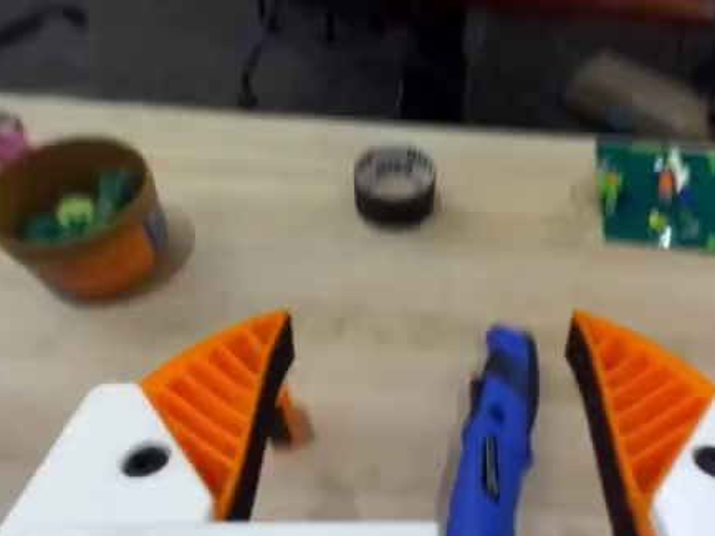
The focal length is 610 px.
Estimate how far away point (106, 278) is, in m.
0.53
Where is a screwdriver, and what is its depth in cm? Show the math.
Position in the image: (503, 389)
Edge pixels: (461, 456), (526, 467)
Size in the image = √((526 - 461)² + (467 - 456)²) = 66 px
True size ≈ 4.9 cm
Depth = focal length · true size / size in the image = 610 · 4.9 / 66 = 45.3 cm
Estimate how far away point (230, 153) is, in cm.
69.8
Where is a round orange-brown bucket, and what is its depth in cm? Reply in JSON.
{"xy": [93, 265], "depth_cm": 50.4}
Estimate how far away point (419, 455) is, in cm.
48.3
